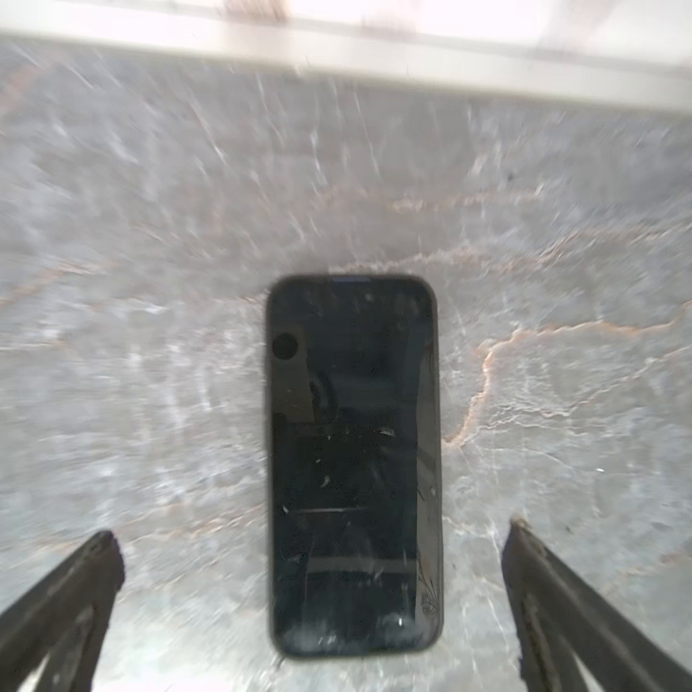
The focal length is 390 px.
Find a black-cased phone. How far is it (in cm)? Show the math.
Position in the image: (354, 428)
Endpoints: (270, 467), (440, 464)
Span in pixels = √((440 − 270)² + (467 − 464)²) = 170 px
Physical span ≈ 7.4 cm
Distance from the camera = focal length × physical span / span in pixels = 390 × 7.4 / 170 = 17.0 cm
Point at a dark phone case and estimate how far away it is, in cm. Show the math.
Position in the image: (316, 642)
Endpoints: (269, 467), (440, 464)
Span in pixels = √((440 − 269)² + (467 − 464)²) = 171 px
Physical span ≈ 7.4 cm
Distance from the camera = focal length × physical span / span in pixels = 390 × 7.4 / 171 = 16.9 cm
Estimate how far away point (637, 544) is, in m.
0.19
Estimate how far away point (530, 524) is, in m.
0.18
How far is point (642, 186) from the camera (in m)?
0.20
